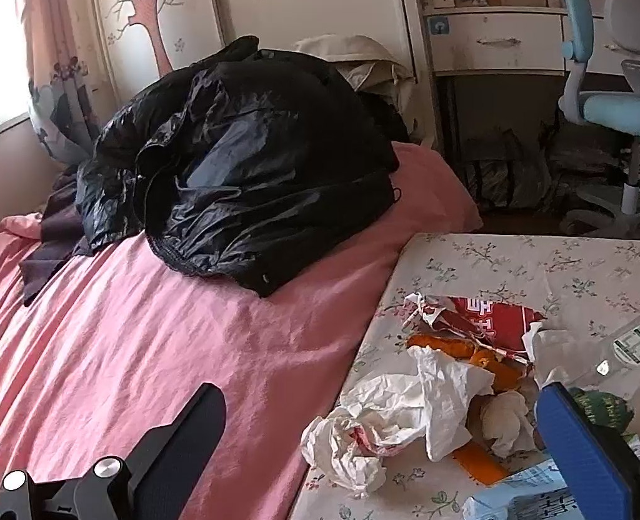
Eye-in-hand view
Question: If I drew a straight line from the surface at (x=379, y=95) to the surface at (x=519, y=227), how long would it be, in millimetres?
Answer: approx. 723 mm

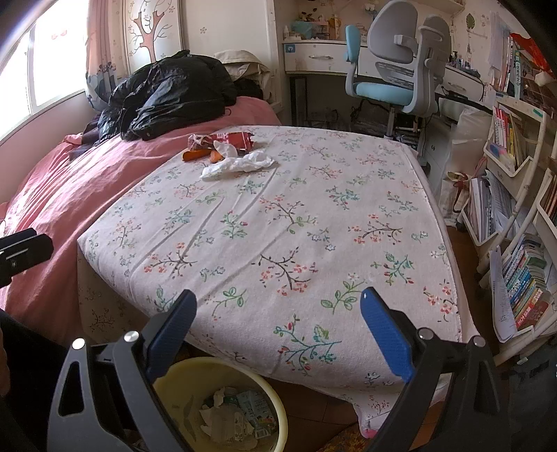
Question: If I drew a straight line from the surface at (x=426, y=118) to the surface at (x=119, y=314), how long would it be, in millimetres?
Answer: approx. 1569 mm

